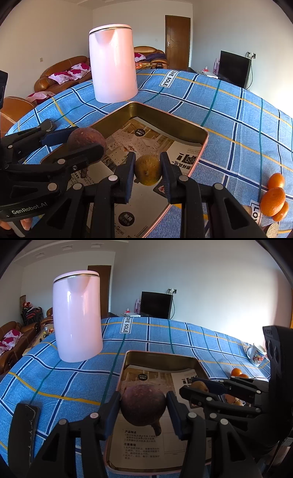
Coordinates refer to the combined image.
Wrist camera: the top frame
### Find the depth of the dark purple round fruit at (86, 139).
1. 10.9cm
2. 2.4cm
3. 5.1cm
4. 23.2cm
1.

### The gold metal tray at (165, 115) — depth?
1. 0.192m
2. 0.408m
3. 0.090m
1.

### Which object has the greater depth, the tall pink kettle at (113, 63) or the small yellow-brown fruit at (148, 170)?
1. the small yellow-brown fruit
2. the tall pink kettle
2.

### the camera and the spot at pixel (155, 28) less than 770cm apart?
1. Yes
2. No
1.

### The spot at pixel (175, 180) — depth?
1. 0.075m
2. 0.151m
1.

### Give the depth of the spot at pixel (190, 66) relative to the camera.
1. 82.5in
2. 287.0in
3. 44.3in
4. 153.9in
4.

